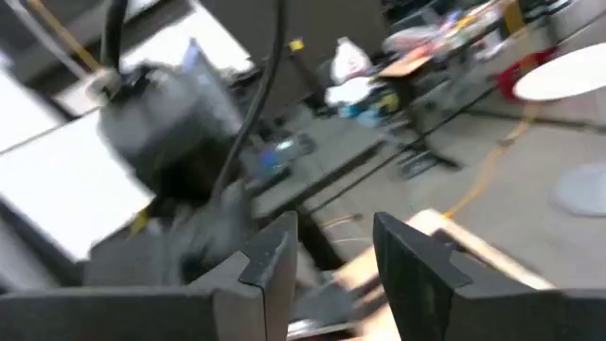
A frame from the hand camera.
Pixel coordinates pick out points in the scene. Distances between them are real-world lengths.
Please compute the straight-line distance between pixel (375, 22) and pixel (279, 277). -> 3.53 m
Depth estimate for pixel (375, 22), please. -> 3.15 m
Range to pixel (172, 56)? -> 2.87 m
Under 1.1 m from the camera, pixel (414, 127)? Return a boolean. -> false
Compute the depth of pixel (279, 277) in camera coordinates. -> 0.07 m
As seen in the photo, which lies farther from the camera: pixel (34, 274) or pixel (341, 29)? -> pixel (341, 29)
Please report the distance between the lens and pixel (326, 153). -> 1.03 m
